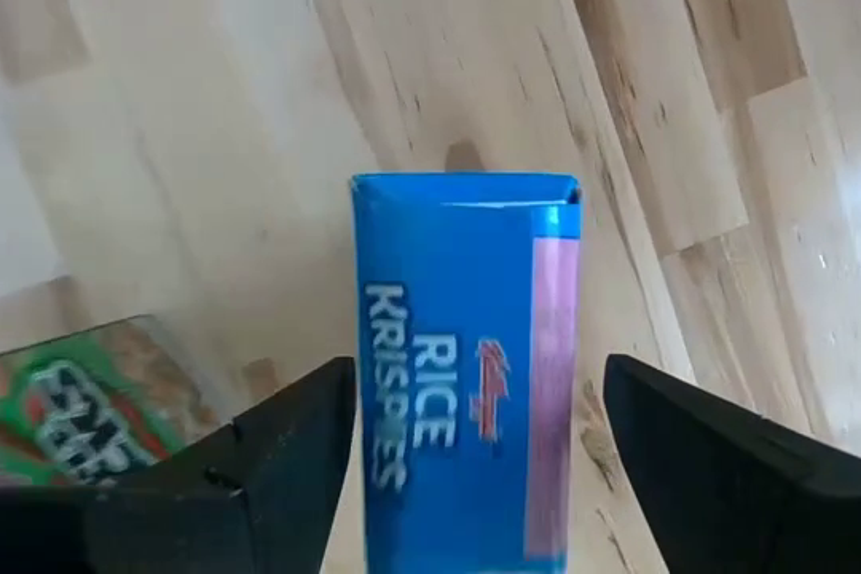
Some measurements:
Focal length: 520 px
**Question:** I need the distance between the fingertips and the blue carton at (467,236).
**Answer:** 1.4 in away.

